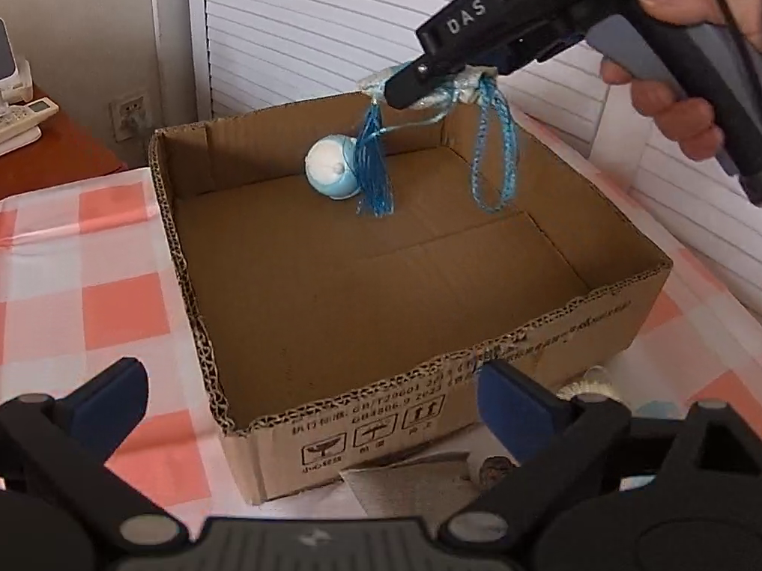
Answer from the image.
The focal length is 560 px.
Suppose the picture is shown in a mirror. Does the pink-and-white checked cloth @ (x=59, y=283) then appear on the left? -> No.
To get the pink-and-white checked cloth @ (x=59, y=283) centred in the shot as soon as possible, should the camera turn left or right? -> Left.
